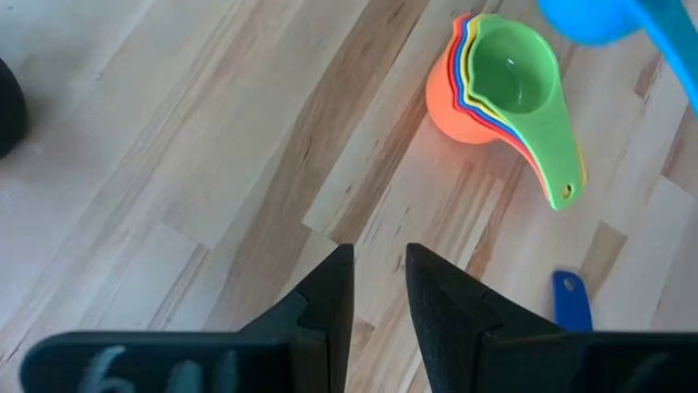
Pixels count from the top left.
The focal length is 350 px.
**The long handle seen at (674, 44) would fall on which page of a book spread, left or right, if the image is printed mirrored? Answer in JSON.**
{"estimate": "left"}

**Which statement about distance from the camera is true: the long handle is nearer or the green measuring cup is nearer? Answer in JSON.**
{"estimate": "the long handle is nearer"}

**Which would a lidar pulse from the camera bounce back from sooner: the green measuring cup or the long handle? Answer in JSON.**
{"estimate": "the long handle"}

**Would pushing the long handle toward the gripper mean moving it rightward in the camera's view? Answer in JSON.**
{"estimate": "no"}

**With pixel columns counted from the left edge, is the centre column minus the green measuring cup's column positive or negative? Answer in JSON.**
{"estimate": "negative"}

